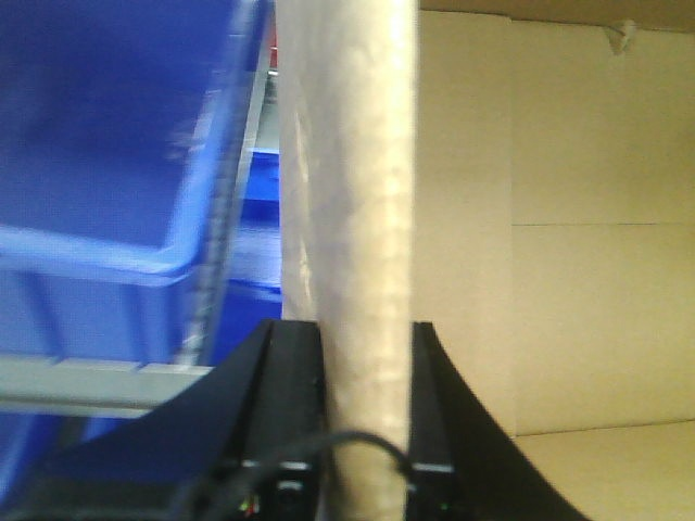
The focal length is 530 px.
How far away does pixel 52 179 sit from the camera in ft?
1.977

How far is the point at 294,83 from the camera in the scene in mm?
127

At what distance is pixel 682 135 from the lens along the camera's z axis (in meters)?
0.355

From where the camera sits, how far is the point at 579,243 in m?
0.339

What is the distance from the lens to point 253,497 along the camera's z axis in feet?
0.239

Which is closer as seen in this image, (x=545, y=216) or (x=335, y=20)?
(x=335, y=20)

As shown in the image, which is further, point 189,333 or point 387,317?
point 189,333

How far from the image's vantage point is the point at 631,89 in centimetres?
34.9

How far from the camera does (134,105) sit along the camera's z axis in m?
0.700

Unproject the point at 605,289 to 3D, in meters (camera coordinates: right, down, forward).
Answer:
(0.172, 0.033, 0.342)

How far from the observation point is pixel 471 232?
1.046 ft

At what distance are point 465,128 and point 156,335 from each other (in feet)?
0.962

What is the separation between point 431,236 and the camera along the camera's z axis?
31.3 cm

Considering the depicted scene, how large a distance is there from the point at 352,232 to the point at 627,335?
0.328 m

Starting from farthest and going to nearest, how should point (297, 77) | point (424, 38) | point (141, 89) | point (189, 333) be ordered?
point (141, 89) → point (189, 333) → point (424, 38) → point (297, 77)

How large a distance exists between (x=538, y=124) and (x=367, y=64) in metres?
0.289

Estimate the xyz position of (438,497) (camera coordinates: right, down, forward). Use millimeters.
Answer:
(14, 34, 70)

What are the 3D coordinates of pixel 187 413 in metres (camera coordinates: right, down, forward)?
(-0.021, 0.025, 0.076)

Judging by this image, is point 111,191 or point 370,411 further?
point 111,191

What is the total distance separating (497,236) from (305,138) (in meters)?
0.235

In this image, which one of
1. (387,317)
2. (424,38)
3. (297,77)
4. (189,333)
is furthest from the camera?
(189,333)

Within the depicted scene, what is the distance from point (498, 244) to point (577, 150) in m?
0.082

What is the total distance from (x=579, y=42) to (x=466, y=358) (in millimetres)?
211
